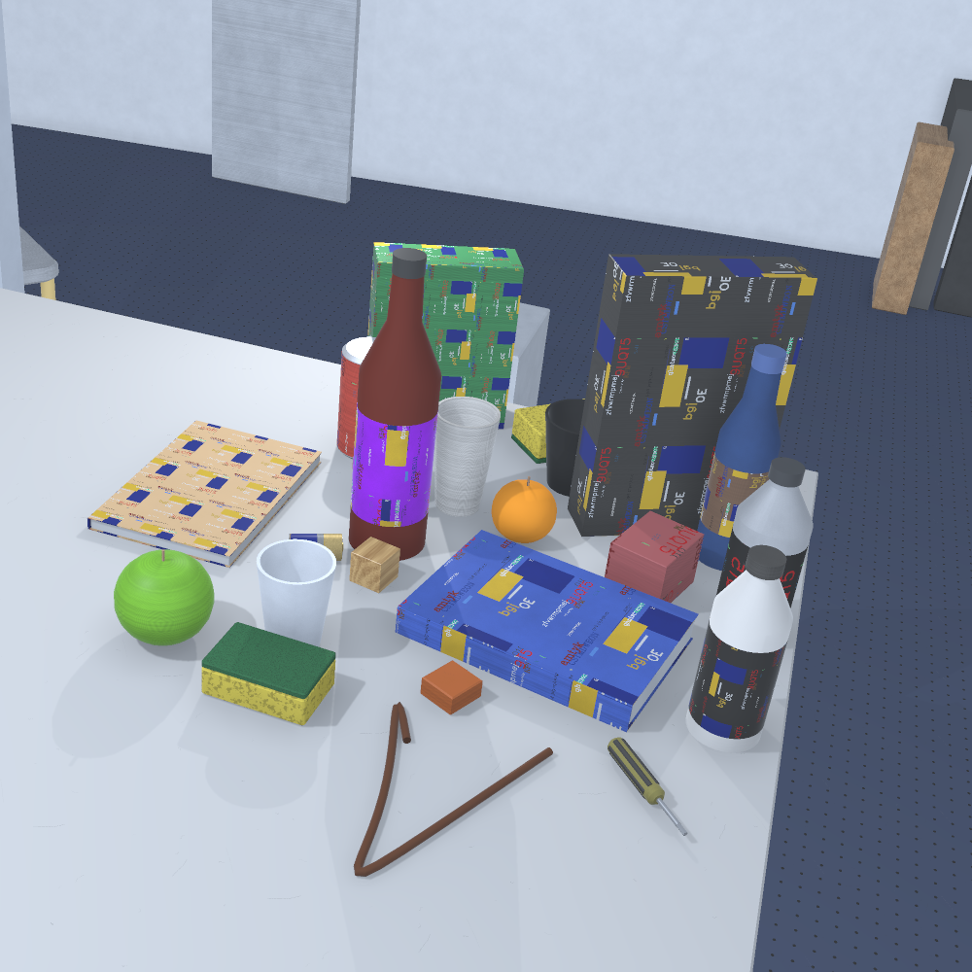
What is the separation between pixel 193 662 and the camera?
1128mm

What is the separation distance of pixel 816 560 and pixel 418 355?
1.916 metres

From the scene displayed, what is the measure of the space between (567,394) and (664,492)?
2140 millimetres

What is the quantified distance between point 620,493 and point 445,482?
177 mm

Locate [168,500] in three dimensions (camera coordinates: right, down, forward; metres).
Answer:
(-0.314, 0.014, 1.313)

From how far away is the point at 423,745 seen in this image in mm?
1071

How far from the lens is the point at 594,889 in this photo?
3.149 feet

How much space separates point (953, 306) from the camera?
4240mm

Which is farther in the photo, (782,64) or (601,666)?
(782,64)

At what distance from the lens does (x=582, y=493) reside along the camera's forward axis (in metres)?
1.352

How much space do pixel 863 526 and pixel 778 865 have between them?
1140 millimetres

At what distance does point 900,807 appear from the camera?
2.273 metres

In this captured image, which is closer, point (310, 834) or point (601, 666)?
point (310, 834)

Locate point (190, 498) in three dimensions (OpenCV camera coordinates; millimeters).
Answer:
(-294, 12, 1320)

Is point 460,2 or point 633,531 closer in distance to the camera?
point 633,531

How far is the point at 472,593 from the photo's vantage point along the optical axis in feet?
3.958

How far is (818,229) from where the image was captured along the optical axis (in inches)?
181.62

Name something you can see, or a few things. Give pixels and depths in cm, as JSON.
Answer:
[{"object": "cup", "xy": [295, 600], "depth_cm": 110.6}, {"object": "bottle", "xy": [397, 419], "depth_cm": 120.5}]
